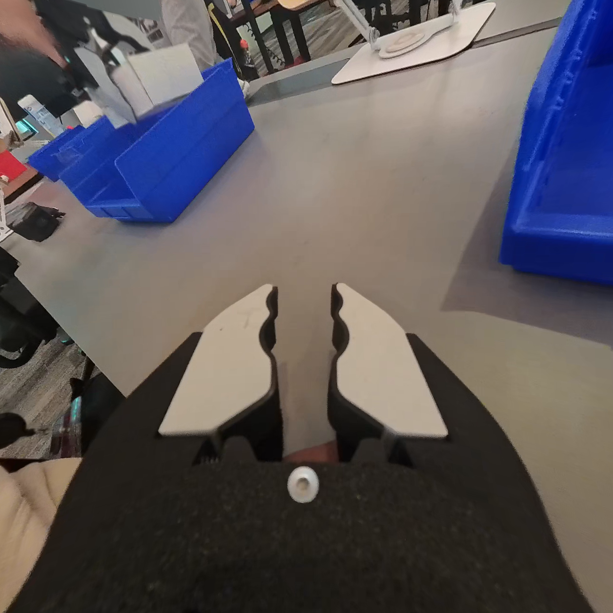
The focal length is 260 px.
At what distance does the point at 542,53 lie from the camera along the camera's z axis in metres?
0.282

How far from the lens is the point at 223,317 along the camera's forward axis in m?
0.100

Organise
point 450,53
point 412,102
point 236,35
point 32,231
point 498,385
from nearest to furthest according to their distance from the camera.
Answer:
point 498,385
point 412,102
point 450,53
point 32,231
point 236,35

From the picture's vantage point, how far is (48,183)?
123.1cm

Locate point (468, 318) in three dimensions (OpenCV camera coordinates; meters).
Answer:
(0.101, 0.008, 0.160)

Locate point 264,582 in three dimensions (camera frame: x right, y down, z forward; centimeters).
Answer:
(-0.6, 4.1, 3.8)

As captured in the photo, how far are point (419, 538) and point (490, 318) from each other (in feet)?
0.490

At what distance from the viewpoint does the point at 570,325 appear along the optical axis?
13.8cm

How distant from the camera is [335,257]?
0.232 m

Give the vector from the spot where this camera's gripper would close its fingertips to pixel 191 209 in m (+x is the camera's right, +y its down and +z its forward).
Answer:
(-0.181, -0.144, 0.264)

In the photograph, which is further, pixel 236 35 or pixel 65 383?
pixel 65 383

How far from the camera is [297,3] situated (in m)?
0.386

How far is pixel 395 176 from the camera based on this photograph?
0.263 m

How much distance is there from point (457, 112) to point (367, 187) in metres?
0.136

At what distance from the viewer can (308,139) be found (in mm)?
386

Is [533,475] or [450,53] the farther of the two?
[450,53]

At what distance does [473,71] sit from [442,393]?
1.417 feet

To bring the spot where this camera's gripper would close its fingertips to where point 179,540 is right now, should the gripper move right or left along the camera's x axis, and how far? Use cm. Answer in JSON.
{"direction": "left", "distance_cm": 2.0}

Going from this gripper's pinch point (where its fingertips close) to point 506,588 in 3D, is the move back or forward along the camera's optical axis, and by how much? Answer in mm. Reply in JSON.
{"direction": "back", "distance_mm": 105}

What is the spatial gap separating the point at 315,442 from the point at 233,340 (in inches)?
3.95

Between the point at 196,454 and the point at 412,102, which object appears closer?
the point at 196,454

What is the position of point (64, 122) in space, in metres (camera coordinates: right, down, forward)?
(-2.502, -1.902, 2.654)

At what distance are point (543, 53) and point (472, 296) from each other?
330mm

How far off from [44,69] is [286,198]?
12.723 ft

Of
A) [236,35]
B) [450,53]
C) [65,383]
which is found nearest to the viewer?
[450,53]

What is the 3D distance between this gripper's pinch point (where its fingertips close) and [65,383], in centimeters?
189.7

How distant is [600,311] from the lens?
0.448 feet
